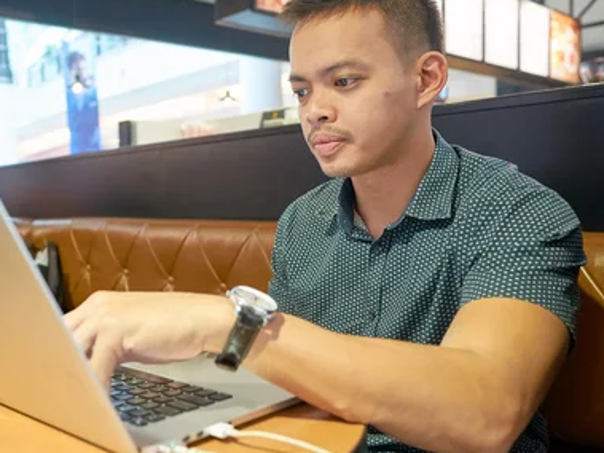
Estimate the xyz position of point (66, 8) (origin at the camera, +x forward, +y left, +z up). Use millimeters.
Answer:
(6774, 2383, 2198)

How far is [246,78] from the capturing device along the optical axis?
316 inches

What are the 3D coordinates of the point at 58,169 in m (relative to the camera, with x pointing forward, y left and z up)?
(3.50, 1.28, 0.30)

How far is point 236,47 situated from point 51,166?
15.8 ft

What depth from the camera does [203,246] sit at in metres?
2.00

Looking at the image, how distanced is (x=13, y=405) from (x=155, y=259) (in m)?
1.42

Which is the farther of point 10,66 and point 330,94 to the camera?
point 10,66

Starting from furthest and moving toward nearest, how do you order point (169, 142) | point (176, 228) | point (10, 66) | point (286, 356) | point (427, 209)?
point (10, 66) > point (169, 142) > point (176, 228) > point (427, 209) > point (286, 356)

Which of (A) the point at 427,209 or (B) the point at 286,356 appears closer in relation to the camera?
(B) the point at 286,356

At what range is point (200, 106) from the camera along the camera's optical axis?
336 inches

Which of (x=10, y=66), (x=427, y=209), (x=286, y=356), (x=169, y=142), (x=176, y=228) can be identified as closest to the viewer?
(x=286, y=356)

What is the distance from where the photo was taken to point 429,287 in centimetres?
106

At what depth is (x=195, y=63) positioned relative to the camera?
8.22m

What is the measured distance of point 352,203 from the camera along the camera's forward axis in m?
1.25

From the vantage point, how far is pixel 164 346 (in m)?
0.75

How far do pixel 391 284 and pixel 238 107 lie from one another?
7234 mm

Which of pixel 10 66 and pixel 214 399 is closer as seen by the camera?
pixel 214 399

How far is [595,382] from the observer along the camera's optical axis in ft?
3.93

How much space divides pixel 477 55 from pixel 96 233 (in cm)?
360

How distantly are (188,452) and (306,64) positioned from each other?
0.71 metres

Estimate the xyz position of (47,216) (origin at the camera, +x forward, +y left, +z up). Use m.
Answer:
(3.71, 1.43, 0.06)

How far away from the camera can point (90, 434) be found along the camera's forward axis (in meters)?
0.68

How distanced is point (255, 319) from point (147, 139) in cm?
290
